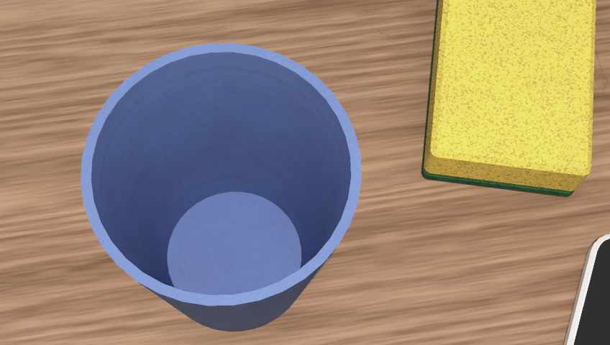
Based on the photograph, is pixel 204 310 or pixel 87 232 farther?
pixel 87 232

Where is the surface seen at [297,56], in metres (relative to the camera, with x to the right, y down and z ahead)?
(-0.003, -0.047, 0.409)

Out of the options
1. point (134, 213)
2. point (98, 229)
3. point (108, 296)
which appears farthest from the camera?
point (108, 296)

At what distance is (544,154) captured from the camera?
368 mm

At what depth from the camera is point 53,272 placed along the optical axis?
0.376 meters

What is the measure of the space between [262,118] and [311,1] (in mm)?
103

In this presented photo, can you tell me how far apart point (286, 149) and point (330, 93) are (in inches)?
1.92

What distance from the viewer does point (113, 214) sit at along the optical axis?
304mm

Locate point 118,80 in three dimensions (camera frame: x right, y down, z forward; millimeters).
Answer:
(-75, -37, 403)

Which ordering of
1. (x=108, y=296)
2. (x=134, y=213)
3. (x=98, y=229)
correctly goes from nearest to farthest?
(x=98, y=229), (x=134, y=213), (x=108, y=296)

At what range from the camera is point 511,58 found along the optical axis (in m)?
0.381

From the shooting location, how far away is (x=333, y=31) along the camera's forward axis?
414 mm

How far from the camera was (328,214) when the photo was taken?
1.058 ft

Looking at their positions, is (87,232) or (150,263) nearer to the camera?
(150,263)

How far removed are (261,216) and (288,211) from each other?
0.011 meters

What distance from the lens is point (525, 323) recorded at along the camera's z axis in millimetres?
374

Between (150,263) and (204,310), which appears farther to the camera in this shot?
(150,263)

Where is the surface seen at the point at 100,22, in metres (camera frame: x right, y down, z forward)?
(-0.084, -0.061, 0.412)

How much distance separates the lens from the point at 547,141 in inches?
14.55

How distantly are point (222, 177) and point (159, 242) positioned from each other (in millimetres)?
34

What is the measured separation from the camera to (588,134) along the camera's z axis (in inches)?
14.61

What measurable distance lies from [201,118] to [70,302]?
0.093m

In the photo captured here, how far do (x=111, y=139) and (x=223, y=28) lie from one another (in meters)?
0.126
